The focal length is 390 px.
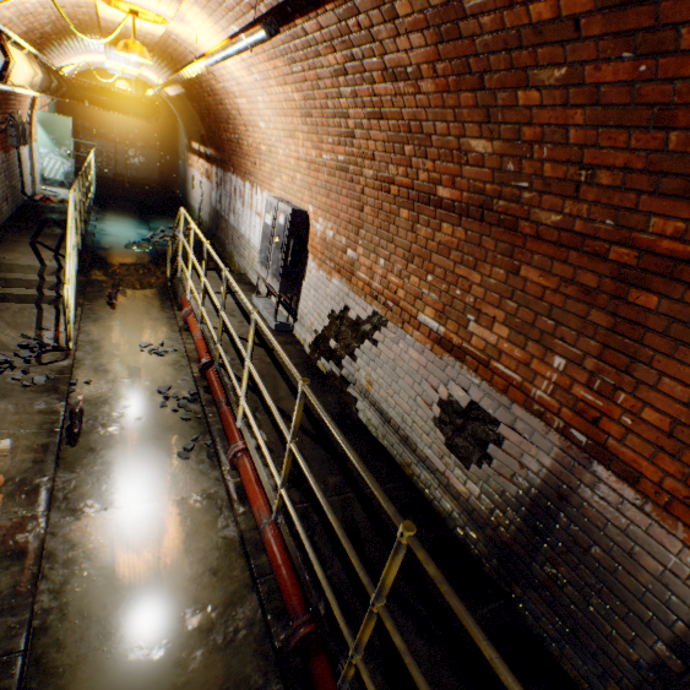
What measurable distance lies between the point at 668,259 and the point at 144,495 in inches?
190

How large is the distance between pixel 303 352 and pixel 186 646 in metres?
3.75

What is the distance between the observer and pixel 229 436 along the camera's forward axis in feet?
15.3

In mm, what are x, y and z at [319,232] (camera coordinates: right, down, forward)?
(-368, -1577, 5549)

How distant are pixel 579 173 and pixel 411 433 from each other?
8.53 ft

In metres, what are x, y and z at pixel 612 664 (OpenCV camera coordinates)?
(1.58, 1.90, 2.30)

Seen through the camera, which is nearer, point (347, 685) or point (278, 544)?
point (347, 685)

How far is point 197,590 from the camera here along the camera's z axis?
3.43 metres

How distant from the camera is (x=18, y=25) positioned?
576cm

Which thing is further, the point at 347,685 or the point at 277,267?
the point at 277,267

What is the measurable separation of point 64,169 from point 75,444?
1188 cm

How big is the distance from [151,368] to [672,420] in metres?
6.56

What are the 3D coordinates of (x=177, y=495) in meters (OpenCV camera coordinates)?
(-1.86, 1.67, 4.28)

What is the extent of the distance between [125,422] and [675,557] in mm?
5570

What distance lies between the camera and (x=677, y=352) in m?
1.96

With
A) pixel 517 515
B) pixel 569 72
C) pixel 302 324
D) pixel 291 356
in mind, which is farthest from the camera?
pixel 302 324

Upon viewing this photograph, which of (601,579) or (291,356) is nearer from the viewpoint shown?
(601,579)

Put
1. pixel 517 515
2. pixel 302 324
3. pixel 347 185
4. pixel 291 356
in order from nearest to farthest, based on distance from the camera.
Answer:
pixel 517 515, pixel 347 185, pixel 291 356, pixel 302 324

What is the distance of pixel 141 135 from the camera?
18.6 meters

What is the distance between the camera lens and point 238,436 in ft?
15.1

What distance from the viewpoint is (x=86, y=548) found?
3.54 metres

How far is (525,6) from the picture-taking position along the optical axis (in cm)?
181

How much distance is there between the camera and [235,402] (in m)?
4.41
